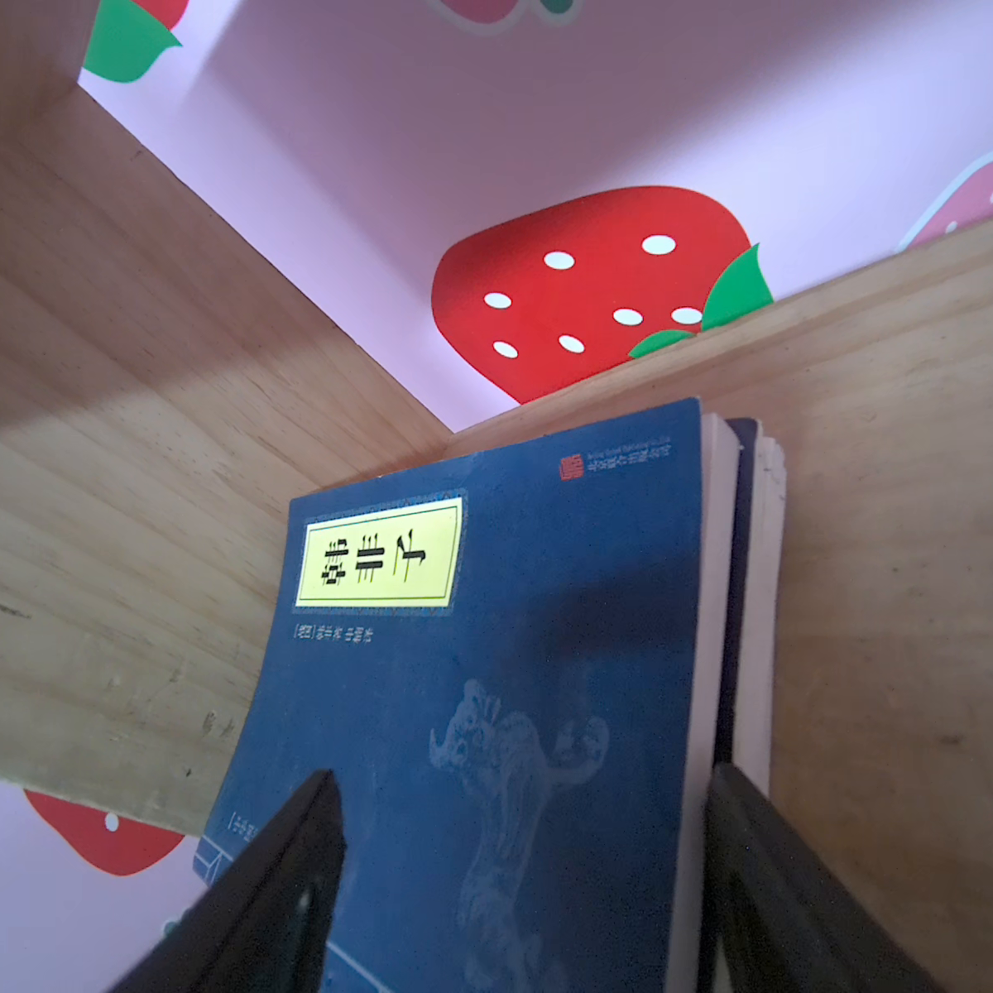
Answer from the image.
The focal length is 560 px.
Q: whats the distance gripper tips -> the yellow label at 376,560
[centimeters]
A: 10.7
Q: Can you tell me the distance from the gripper's fingers to the central navy book at 491,667? [centimeters]
A: 4.1
